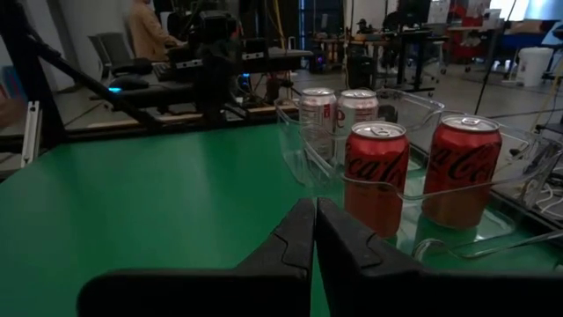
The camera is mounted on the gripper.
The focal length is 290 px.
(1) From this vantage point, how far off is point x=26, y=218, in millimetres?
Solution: The depth is 396 millimetres.
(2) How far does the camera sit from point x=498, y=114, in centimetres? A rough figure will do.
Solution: Maybe 331 centimetres.
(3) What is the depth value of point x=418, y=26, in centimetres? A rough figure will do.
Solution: I'd say 413 centimetres.
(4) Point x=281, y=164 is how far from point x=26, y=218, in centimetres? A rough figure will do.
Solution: I get 38 centimetres.
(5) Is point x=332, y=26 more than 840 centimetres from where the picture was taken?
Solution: no
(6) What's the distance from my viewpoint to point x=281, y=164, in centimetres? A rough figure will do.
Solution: 53 centimetres or so.
